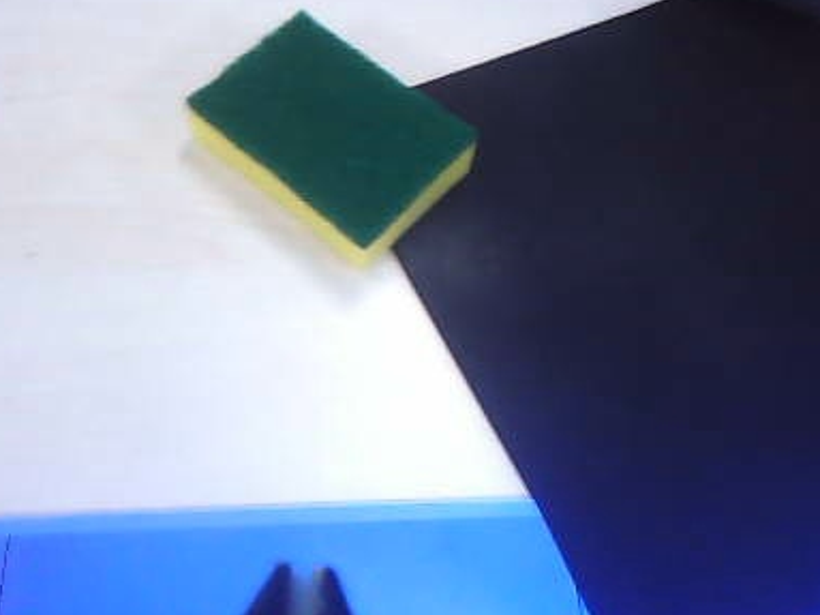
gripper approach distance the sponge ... 28.8 centimeters.
